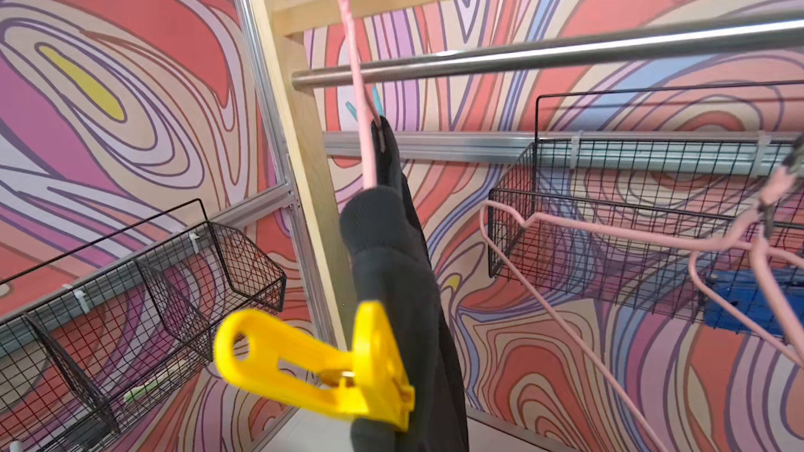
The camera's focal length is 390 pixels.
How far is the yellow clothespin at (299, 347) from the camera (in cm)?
8.7
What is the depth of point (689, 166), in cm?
36.8
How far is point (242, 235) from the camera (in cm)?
64.0
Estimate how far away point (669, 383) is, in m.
0.515
